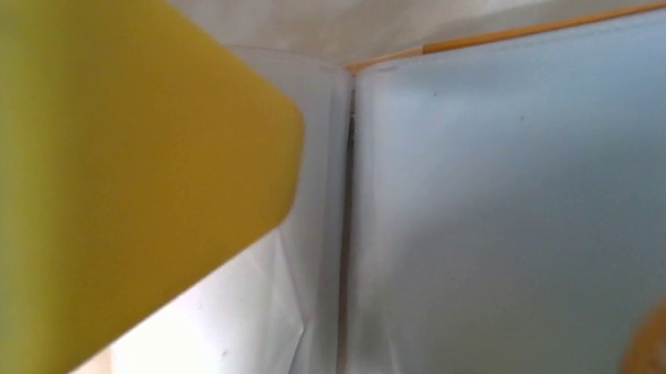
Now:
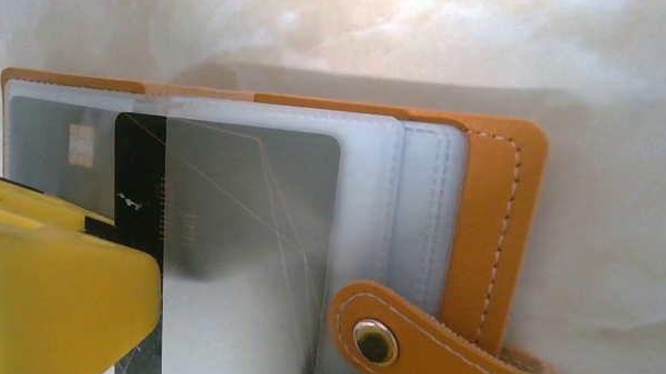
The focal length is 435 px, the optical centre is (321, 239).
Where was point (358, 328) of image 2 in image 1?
moved
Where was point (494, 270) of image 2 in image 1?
moved
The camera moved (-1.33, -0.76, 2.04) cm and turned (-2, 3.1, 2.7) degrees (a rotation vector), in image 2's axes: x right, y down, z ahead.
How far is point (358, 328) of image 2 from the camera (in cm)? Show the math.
Same point in image 1: it moved, so can't triangulate
Depth ~ 8.0 cm
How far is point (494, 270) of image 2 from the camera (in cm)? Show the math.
Same point in image 1: it moved, so can't triangulate
Depth ~ 7.4 cm
